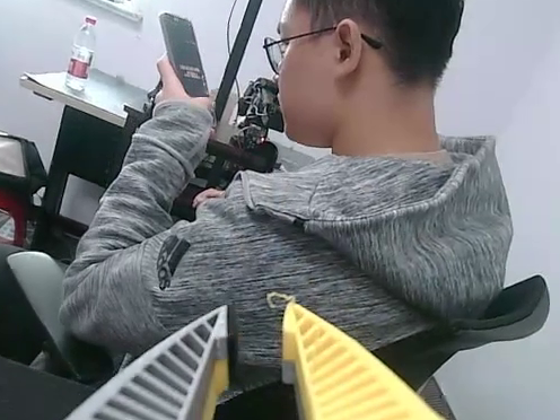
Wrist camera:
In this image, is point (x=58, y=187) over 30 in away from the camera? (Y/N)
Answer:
Y
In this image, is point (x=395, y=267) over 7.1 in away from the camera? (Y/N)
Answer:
Y
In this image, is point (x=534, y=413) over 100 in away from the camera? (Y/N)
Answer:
N
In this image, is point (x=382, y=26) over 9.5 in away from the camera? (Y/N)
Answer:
Y
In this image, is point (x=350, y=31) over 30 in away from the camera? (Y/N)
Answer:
N
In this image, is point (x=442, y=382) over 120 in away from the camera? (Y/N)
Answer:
N
